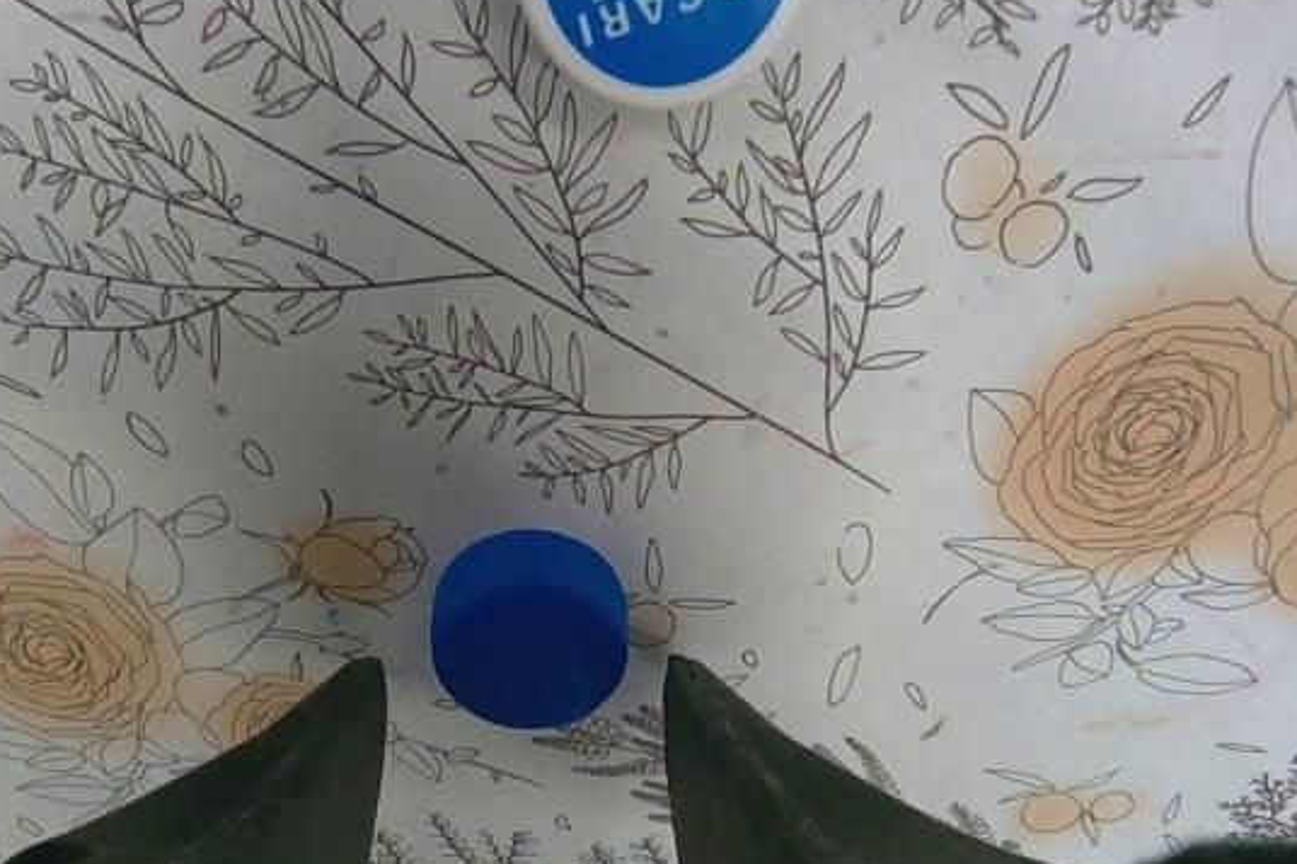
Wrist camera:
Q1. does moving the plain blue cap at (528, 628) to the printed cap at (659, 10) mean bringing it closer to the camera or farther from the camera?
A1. closer

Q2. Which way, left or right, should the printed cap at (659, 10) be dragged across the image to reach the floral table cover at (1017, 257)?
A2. right

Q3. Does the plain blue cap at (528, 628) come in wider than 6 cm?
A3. no

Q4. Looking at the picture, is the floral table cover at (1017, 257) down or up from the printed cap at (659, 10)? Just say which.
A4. down

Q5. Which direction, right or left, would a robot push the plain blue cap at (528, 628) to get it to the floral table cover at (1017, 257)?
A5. right

